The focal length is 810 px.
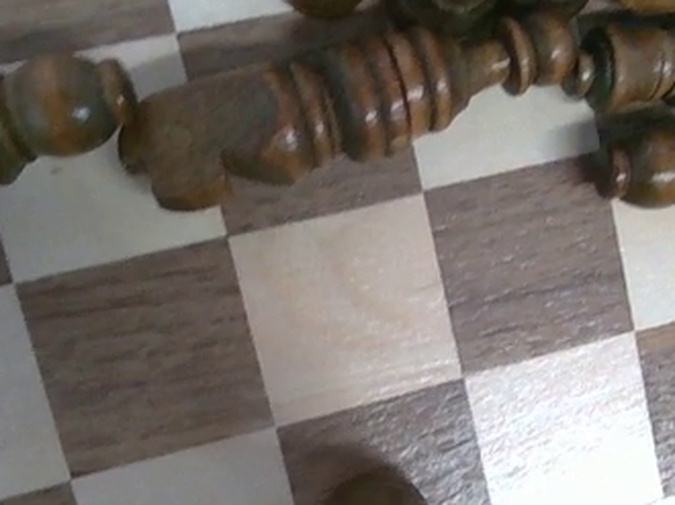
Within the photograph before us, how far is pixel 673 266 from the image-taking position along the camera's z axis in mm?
131

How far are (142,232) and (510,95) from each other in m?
0.057

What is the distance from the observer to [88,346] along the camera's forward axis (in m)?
0.117

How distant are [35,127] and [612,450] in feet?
0.328

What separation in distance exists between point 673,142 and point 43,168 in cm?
9.1

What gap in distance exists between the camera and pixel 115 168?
11.8 cm

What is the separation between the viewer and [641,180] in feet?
0.391

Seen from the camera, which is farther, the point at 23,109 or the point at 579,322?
the point at 579,322

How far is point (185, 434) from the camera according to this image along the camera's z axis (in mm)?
119

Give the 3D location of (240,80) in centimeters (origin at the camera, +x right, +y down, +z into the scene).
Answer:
(-1.3, -2.2, 10.9)

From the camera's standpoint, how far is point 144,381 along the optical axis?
119 mm

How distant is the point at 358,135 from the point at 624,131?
0.160ft

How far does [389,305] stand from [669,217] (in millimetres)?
50

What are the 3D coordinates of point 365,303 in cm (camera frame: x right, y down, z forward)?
(0.4, 0.8, 12.4)

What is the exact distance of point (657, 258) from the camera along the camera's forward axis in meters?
0.131

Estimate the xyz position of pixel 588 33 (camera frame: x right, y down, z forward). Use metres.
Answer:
(0.038, -0.033, 0.122)

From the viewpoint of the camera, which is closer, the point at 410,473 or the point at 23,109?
the point at 23,109

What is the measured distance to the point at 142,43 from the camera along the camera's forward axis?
119mm

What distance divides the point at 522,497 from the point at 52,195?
0.283ft

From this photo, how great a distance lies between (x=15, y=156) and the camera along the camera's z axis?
10.3 cm
